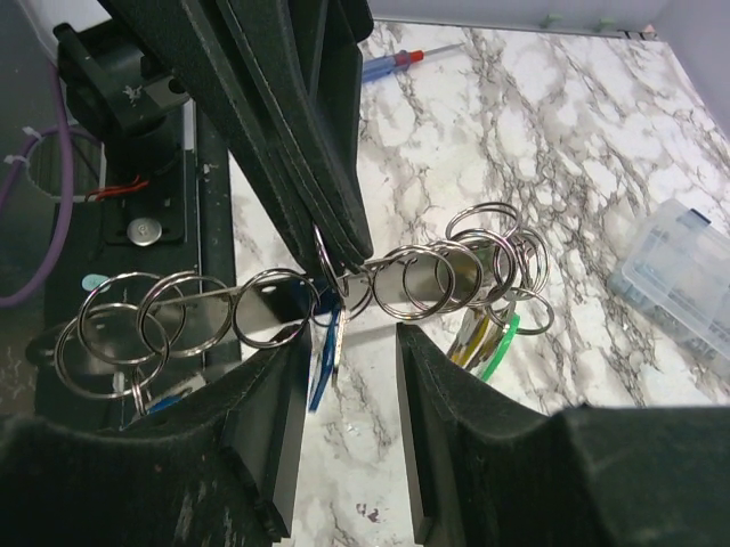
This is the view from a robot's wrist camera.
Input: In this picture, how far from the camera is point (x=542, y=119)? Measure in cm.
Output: Approx. 58.8 cm
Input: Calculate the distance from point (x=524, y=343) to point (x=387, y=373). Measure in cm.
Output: Approx. 14.5 cm
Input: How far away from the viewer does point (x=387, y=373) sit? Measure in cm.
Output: Approx. 40.6 cm
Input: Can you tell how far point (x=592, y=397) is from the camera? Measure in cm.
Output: Approx. 43.6 cm
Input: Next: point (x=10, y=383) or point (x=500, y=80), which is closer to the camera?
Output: Point (x=10, y=383)
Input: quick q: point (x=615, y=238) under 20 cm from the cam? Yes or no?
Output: No
